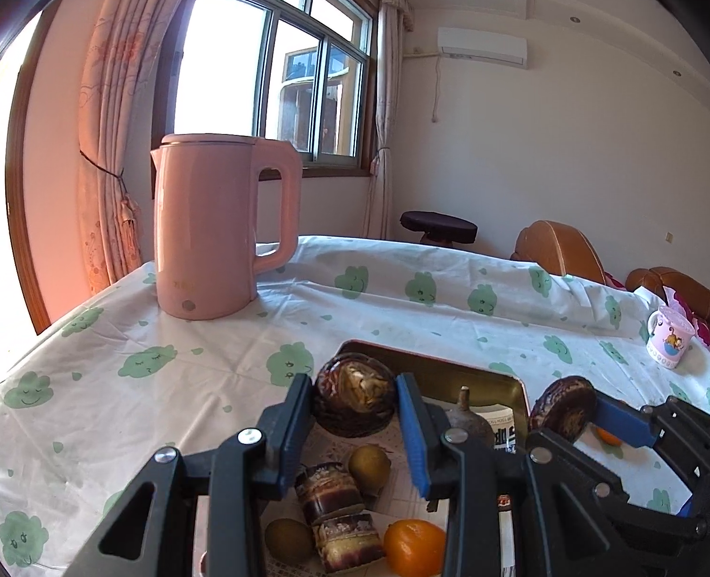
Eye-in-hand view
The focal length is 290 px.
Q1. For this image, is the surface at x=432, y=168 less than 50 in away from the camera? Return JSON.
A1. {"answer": false}

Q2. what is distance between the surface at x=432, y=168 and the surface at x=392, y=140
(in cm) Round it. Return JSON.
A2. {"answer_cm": 43}

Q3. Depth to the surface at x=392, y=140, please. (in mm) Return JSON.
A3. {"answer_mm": 2320}

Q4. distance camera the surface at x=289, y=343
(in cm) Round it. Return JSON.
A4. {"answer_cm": 28}

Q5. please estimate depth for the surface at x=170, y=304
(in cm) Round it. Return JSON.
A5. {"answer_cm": 30}

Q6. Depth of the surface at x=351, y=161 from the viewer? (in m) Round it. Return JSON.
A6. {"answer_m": 2.10}

